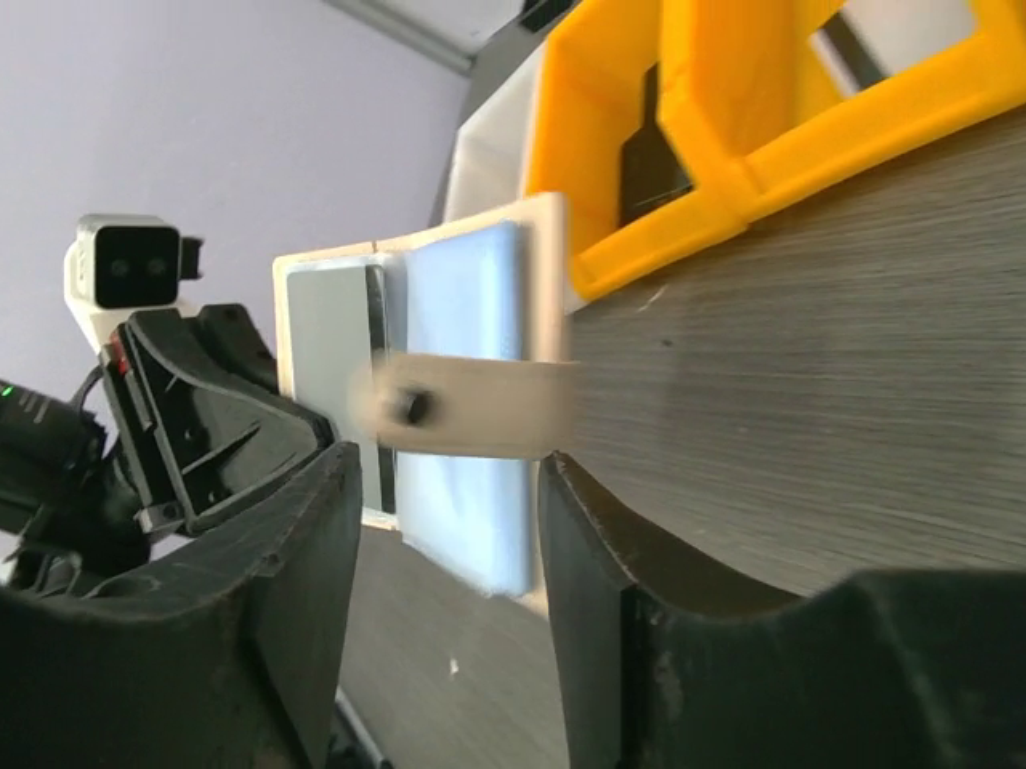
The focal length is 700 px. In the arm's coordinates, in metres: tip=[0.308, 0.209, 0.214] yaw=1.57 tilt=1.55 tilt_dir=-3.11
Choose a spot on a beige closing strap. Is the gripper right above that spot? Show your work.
Beige closing strap: at (456, 407)
Spot straight below the gripper: (448, 464)
Offset right in the picture ≈ 0.012 m
Offset up in the picture ≈ 0.006 m
Picture right, in the arm's axes = (cos(yaw), sin(yaw)) = (cos(1.57), sin(1.57)) = (0.001, 1.000)
Picture up, in the arm's axes = (-sin(yaw), cos(yaw)) = (-1.000, 0.001)
Move = offset right × picture right + offset up × picture up = 0.012 × (0.001, 1.000) + 0.006 × (-1.000, 0.001) = (-0.006, 0.012) m
Target = tip + move = (0.308, 0.209) + (-0.006, 0.012) = (0.302, 0.221) m
Length of the move = √((-0.006)² + 0.012²) = 0.013 m
Lined up (within 0.02 m)? 0.013 < 0.02, so yes
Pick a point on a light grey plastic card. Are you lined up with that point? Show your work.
Light grey plastic card: at (337, 308)
Spot straight below the gripper: (448, 464)
Offset right in the picture ≈ -0.062 m
Offset up in the picture ≈ 0.091 m
Picture right, in the arm's axes = (cos(yaw), sin(yaw)) = (cos(1.57), sin(1.57)) = (0.001, 1.000)
Picture up, in the arm's axes = (-sin(yaw), cos(yaw)) = (-1.000, 0.001)
Move = offset right × picture right + offset up × picture up = -0.062 × (0.001, 1.000) + 0.091 × (-1.000, 0.001) = (-0.091, -0.062) m
Target = tip + move = (0.308, 0.209) + (-0.091, -0.062) = (0.217, 0.147) m
Length of the move = √((-0.091)² + (-0.062)²) = 0.110 m
Lined up (within 0.02 m)? 0.110 ≥ 0.02, so no
